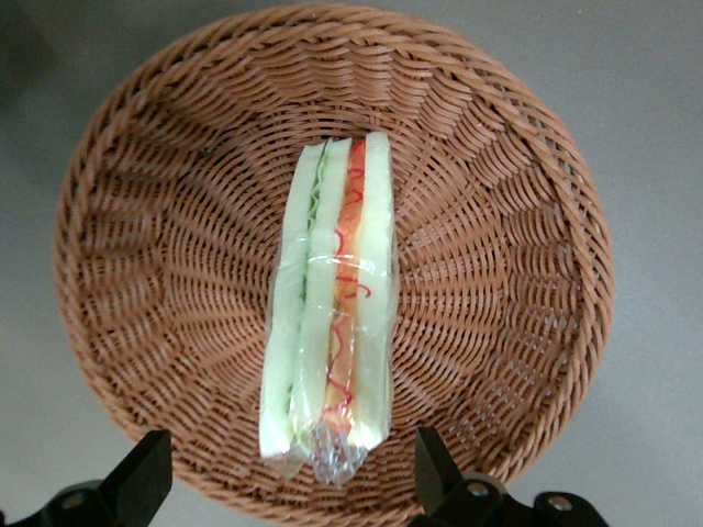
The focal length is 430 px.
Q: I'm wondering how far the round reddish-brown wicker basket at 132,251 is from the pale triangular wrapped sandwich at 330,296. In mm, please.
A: 147 millimetres
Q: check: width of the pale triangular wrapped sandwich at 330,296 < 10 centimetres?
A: yes
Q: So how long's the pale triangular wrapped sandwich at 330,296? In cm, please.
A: 15.6 centimetres
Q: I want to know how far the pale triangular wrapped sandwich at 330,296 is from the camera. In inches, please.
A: 6.9 inches
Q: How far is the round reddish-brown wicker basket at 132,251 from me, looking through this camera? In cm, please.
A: 25.3 centimetres
